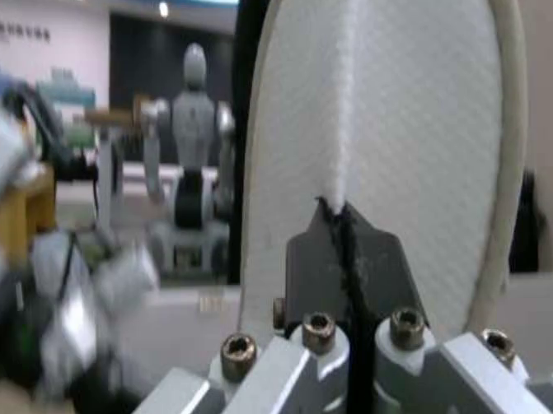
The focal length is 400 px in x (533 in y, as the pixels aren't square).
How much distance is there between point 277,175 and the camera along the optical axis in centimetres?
16.8

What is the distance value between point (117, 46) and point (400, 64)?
6042mm

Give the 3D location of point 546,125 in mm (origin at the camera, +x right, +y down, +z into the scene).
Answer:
(1185, -269, 1684)

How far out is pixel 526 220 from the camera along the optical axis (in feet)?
5.472

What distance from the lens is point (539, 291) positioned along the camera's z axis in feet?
3.223

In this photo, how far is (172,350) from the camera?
27.76 inches

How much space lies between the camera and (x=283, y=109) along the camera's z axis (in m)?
0.169

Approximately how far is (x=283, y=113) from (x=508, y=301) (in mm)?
989

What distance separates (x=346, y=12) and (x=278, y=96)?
0.040 m

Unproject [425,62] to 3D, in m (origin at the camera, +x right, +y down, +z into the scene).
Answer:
(0.057, -0.041, 0.151)

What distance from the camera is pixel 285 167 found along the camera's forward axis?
164 mm

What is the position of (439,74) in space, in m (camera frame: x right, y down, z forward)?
(0.063, -0.039, 0.152)

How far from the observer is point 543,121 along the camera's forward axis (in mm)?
1696

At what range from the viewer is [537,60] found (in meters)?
1.723

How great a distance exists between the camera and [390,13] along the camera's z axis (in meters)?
0.149

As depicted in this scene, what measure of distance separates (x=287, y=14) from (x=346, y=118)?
5.7 centimetres
